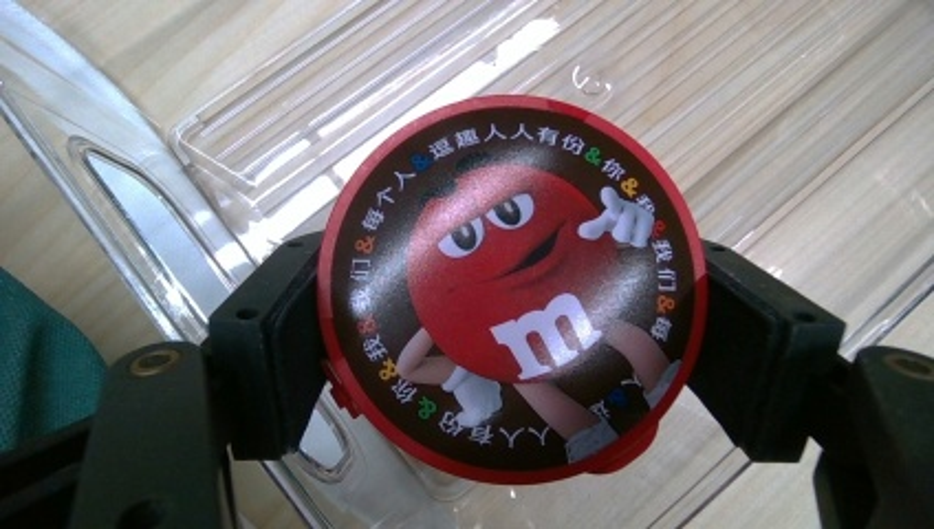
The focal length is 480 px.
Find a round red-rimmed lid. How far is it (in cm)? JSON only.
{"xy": [514, 278], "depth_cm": 8.2}
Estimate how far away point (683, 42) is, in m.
0.174
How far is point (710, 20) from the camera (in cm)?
17.6
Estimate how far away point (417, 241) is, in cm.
8.3
